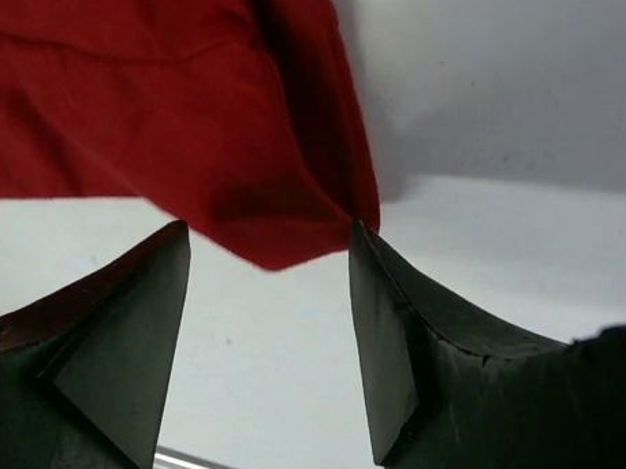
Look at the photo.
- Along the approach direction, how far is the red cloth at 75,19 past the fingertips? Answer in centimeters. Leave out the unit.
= 6
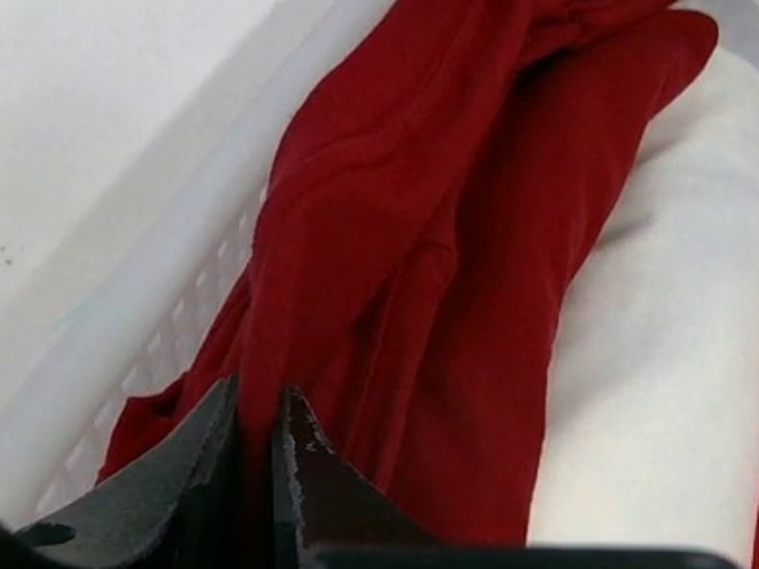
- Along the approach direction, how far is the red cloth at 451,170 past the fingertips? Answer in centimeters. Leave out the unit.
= 6
